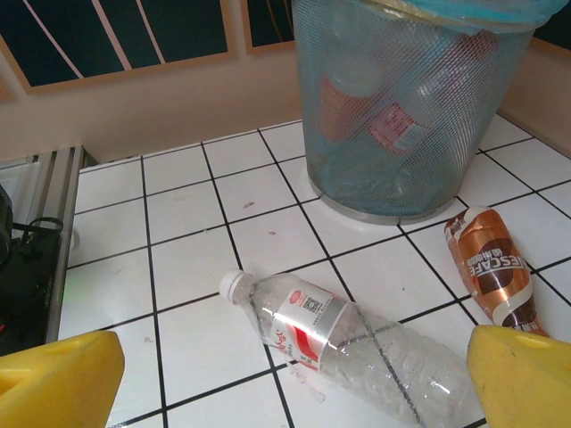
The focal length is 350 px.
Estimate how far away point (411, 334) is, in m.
0.333
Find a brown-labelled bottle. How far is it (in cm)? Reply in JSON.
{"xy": [491, 268], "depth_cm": 32.5}
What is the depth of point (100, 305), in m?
0.382
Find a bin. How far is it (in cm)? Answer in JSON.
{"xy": [401, 107], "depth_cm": 31.5}
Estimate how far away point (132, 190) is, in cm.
51.8
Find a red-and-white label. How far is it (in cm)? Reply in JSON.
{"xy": [312, 325], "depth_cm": 28.4}
